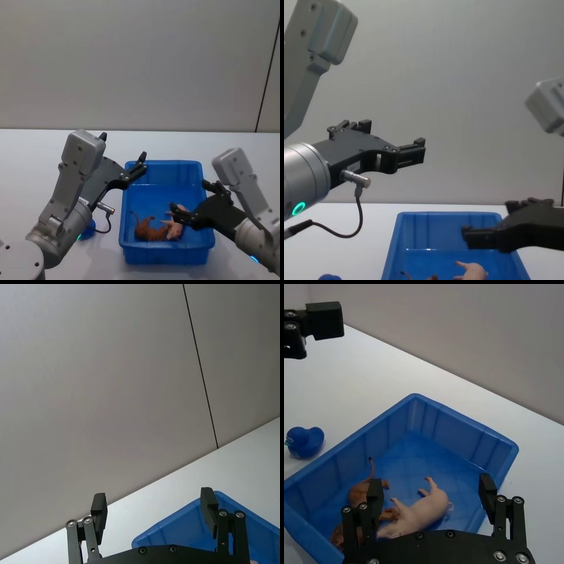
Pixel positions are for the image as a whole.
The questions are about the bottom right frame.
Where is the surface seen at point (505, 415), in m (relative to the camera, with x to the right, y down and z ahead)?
(0.170, -0.018, 0.476)

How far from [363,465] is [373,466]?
1.4 cm

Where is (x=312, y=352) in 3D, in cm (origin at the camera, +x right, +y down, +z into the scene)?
(-27.1, -17.3, 55.6)

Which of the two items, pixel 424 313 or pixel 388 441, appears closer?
pixel 388 441

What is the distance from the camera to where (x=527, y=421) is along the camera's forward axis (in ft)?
1.544

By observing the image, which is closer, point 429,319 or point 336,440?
point 336,440

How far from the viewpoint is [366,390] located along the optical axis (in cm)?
47.6

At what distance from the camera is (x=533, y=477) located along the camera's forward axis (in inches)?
14.33

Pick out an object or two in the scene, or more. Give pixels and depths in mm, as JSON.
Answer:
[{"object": "peach-pink doll", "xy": [423, 507], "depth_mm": 269}, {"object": "brown toy", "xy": [358, 493], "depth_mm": 272}, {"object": "blue box", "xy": [472, 438], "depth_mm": 337}, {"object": "round blue doll", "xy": [305, 442], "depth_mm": 315}, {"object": "white table", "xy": [355, 383], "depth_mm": 488}]

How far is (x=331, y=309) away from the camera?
12.7cm

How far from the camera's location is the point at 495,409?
0.485 metres

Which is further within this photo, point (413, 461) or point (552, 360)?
point (552, 360)

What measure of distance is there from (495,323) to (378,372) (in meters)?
0.271

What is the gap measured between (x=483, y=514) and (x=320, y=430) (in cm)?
25.4

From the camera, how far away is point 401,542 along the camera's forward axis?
0.109 m

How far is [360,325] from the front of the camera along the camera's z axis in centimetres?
67.9

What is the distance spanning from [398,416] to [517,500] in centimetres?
22.4

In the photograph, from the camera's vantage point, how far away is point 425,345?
0.585 meters
